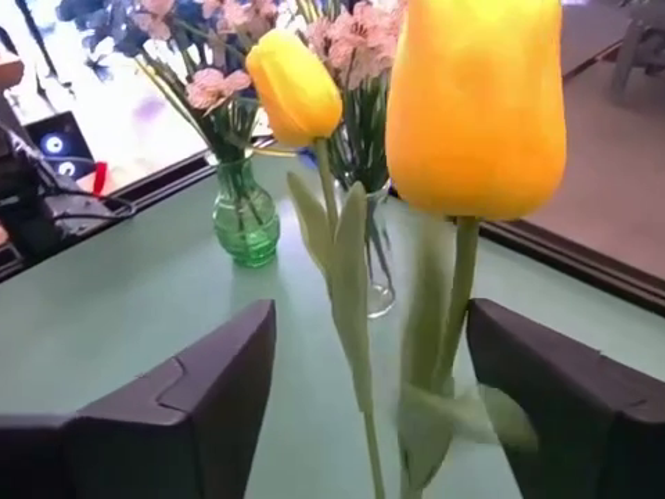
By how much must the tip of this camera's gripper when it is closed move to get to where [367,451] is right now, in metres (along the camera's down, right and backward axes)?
(0.139, 0.015, -0.240)

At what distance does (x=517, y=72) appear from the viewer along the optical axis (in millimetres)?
88

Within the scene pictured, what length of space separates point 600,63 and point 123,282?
12.354 feet

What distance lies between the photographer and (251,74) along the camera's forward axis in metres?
0.174

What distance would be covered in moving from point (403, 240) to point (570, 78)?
3228mm

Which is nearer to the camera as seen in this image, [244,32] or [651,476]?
[651,476]

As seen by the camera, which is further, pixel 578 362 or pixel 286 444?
pixel 286 444

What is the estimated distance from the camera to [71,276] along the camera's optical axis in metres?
0.525

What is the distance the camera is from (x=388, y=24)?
23.2 cm

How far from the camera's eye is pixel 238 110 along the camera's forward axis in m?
0.411

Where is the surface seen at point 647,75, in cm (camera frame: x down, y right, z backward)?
(-118.3, 214.6, -298.0)

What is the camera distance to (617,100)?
108.89 inches

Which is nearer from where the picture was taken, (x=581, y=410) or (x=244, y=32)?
(x=581, y=410)

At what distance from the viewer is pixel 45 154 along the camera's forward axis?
1917 millimetres

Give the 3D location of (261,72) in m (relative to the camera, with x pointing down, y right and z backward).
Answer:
(-0.067, -0.027, -0.169)

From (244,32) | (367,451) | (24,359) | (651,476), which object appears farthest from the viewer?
(24,359)

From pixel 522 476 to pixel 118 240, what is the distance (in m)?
0.576

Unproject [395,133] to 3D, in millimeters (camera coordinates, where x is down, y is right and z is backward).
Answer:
(-27, 14, -103)

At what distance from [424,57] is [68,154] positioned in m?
2.242

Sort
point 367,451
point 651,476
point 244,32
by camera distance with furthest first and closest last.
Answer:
point 367,451 → point 244,32 → point 651,476

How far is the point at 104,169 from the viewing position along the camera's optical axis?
0.680m

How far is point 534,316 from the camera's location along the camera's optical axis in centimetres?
43.8

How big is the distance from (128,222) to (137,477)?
608mm

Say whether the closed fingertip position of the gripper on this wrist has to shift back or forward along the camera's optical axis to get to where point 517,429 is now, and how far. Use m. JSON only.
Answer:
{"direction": "back", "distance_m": 0.026}

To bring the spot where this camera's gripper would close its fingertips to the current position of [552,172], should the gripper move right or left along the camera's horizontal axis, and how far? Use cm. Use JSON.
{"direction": "right", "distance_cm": 3.5}

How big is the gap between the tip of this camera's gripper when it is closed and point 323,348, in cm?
32.7

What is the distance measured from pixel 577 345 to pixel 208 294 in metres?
0.450
